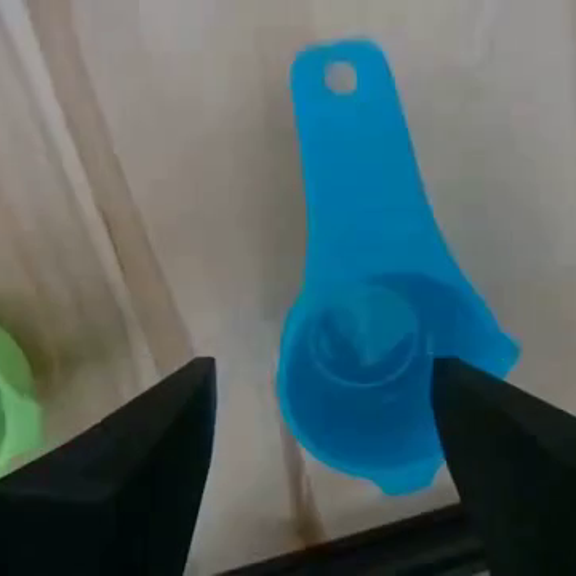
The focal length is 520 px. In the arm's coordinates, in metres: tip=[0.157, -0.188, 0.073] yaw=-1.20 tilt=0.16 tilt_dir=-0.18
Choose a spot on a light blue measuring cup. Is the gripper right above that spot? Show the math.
Light blue measuring cup: pixel (368, 368)
Spot straight below the gripper: (303, 318)
Error right in the image ~ 0.022 m
Error up in the image ~ -0.019 m
Image right, in the arm's axes = (cos(yaw), sin(yaw)) = (cos(-1.20), sin(-1.20)) = (0.362, -0.932)
Image up, in the arm's axes = (-sin(yaw), cos(yaw)) = (0.932, 0.362)
Move = error right * image right + error up * image up = 0.022 * (0.362, -0.932) + (-0.019) * (0.932, 0.362) = (-0.010, -0.027) m
New position = tip + move = (0.157, -0.188) + (-0.010, -0.027) = (0.147, -0.215) m
Distance to move = sqrt((-0.010)**2 + (-0.027)**2) = 0.029 m
Lined up (within 0.02 m)? 0.029 >= 0.02, so no
